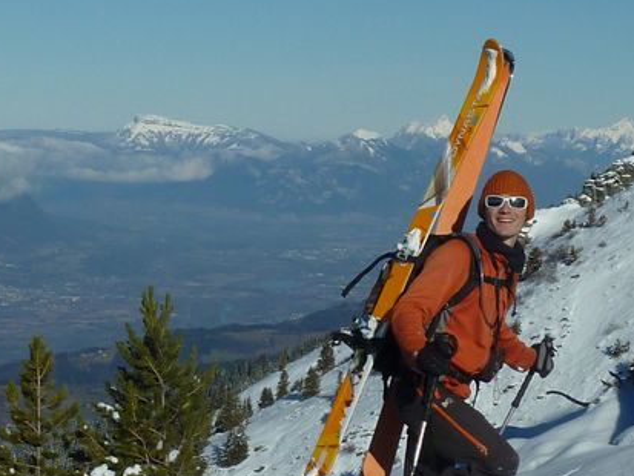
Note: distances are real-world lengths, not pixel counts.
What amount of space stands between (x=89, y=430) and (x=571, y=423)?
18194 mm

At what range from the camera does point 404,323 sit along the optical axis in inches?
285

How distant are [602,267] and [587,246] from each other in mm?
3568

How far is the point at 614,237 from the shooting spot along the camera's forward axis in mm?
35110

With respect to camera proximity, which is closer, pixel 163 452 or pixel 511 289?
pixel 511 289

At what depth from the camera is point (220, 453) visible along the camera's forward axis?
144ft

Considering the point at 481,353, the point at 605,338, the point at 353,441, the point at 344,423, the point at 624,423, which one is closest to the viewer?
the point at 481,353

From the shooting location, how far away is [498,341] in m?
7.98

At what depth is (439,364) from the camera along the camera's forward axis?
7.21m

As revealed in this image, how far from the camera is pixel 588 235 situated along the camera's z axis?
37386 mm

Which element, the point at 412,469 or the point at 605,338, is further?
the point at 605,338

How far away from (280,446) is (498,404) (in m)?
13.5

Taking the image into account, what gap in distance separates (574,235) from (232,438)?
1850 cm

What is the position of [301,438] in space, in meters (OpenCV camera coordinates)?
(-0.66, 8.53, 38.74)

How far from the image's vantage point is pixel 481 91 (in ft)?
41.6

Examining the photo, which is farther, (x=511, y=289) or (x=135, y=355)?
(x=135, y=355)

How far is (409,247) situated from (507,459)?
7.61 feet

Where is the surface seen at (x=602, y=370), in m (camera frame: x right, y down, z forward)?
(8.22, 3.81, 26.17)

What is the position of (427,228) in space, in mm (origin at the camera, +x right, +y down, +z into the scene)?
(1322, -123, 10805)

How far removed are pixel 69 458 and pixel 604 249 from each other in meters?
20.9

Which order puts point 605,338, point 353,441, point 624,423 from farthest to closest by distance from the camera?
point 353,441, point 605,338, point 624,423

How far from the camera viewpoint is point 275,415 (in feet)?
154

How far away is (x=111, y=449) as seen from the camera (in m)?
29.6
